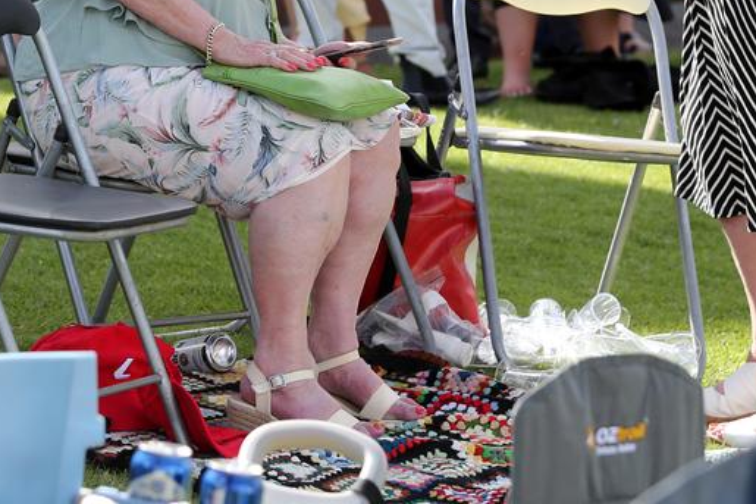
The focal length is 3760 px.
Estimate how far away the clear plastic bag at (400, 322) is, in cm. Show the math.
Opposite edges: (361, 314), (485, 338)
Real size: about 27.3 cm
Size in pixels = sqrt((485 - 361)^2 + (338 - 314)^2) = 126 px
Depth = focal length * real size / size in pixels = 3760 * 27.3 / 126 = 814.7 cm
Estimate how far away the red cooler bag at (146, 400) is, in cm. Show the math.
Opposite edges: (31, 347), (245, 434)
Real size: about 41.8 cm
Size in pixels = sqrt((245 - 31)^2 + (434 - 347)^2) = 231 px
Depth = focal length * real size / size in pixels = 3760 * 41.8 / 231 = 680.4 cm
